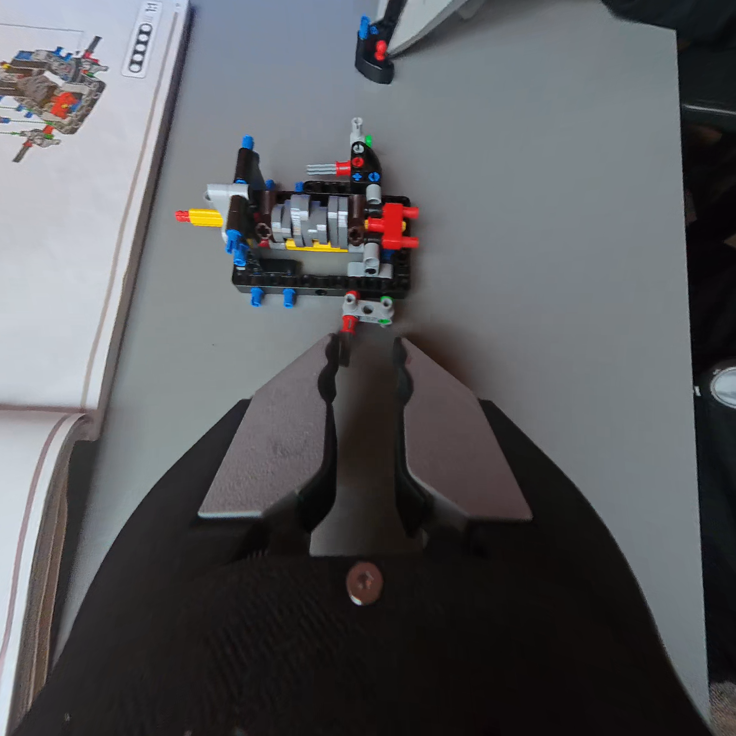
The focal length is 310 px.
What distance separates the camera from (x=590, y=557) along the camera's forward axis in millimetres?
57

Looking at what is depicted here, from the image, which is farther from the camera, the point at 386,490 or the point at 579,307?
the point at 579,307

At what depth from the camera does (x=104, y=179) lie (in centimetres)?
16.2

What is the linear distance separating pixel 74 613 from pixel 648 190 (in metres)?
0.362

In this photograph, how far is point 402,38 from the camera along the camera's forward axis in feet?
0.607

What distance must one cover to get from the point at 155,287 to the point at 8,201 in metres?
0.087

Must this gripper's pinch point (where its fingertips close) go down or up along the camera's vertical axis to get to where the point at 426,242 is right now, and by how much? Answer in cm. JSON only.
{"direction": "up", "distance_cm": 5.5}

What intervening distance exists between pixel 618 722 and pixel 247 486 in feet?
0.222

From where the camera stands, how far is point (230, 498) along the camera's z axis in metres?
0.067

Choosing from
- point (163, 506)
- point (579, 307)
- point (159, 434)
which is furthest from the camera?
point (579, 307)

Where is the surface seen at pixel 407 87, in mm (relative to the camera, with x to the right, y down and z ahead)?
(25, -178, 197)

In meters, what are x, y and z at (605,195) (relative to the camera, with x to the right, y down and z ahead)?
(0.145, -0.105, 0.188)

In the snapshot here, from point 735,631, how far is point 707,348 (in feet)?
0.620

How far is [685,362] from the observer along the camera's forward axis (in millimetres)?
166

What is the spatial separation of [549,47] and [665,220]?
0.146 m

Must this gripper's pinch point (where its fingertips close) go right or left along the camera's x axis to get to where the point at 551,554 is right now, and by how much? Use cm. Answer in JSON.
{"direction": "right", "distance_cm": 3.4}

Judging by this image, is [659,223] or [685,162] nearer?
[659,223]

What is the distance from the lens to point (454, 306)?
165 millimetres

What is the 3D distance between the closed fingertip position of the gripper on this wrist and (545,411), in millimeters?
97

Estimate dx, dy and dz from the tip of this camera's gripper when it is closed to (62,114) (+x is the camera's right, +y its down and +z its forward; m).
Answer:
(-0.168, -0.125, 0.018)

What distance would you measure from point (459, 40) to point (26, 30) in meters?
0.264

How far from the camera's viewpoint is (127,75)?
0.178 m

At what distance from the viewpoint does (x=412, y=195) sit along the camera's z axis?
0.178m

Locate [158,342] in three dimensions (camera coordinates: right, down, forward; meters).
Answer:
(-0.101, -0.012, 0.149)

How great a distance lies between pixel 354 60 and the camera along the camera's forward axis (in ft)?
0.651

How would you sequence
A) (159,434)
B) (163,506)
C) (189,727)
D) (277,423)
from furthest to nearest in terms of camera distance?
(159,434), (277,423), (163,506), (189,727)

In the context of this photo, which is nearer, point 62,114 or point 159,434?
point 159,434
